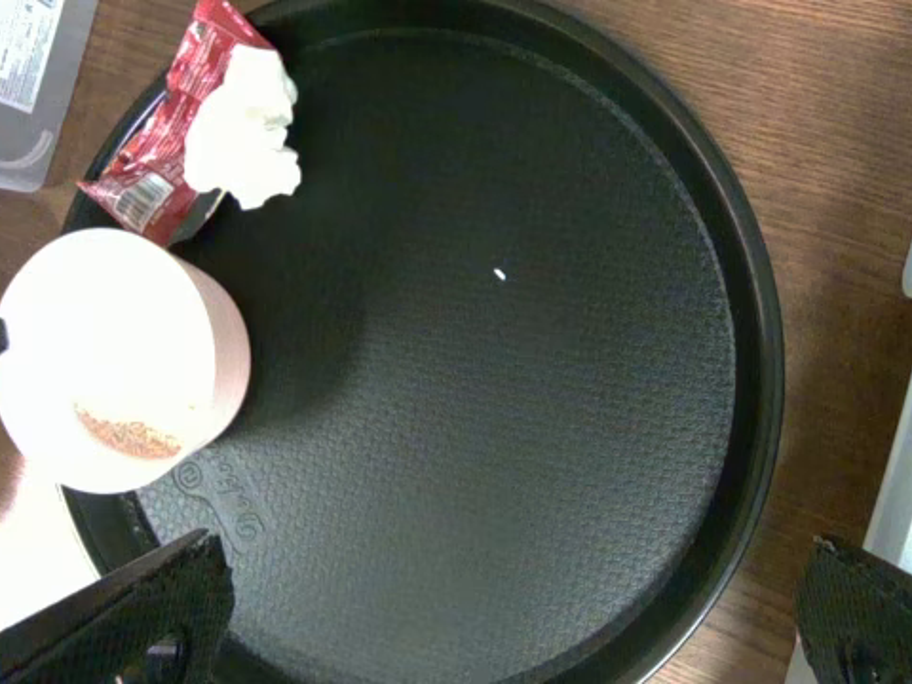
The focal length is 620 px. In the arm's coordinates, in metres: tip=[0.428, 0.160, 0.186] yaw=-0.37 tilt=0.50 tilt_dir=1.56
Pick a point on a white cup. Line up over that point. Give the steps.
White cup: pixel (120, 373)
Going straight down, the gripper lands at: (592, 431)
Gap right in the picture ~ -0.240 m
Gap up in the picture ~ 0.025 m
Picture right, in the arm's axes = (cos(yaw), sin(yaw)) = (cos(-0.37), sin(-0.37)) = (0.932, -0.362)
Picture up, in the arm's axes = (-sin(yaw), cos(yaw)) = (0.362, 0.932)
Move = gap right * picture right + gap up * picture up = -0.240 * (0.932, -0.362) + 0.025 * (0.362, 0.932) = (-0.215, 0.110) m
Target = tip + move = (0.428, 0.160) + (-0.215, 0.110) = (0.213, 0.270) m
Length of the move = sqrt((-0.215)**2 + 0.110**2) = 0.242 m
Already lined up (within 0.02 m)? 0.242 >= 0.02, so no
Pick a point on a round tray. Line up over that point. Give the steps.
Round tray: pixel (477, 485)
Going straight down, the gripper lands at: (592, 431)
Gap right in the picture ~ -0.054 m
Gap up in the picture ~ -0.027 m
Picture right, in the arm's axes = (cos(yaw), sin(yaw)) = (cos(-0.37), sin(-0.37)) = (0.932, -0.362)
Picture up, in the arm's axes = (-sin(yaw), cos(yaw)) = (0.362, 0.932)
Move = gap right * picture right + gap up * picture up = -0.054 * (0.932, -0.362) + (-0.027) * (0.362, 0.932) = (-0.060, -0.006) m
Target = tip + move = (0.428, 0.160) + (-0.060, -0.006) = (0.368, 0.154) m
Length of the move = sqrt((-0.060)**2 + (-0.006)**2) = 0.060 m
Already lined up (within 0.02 m)? 0.060 >= 0.02, so no
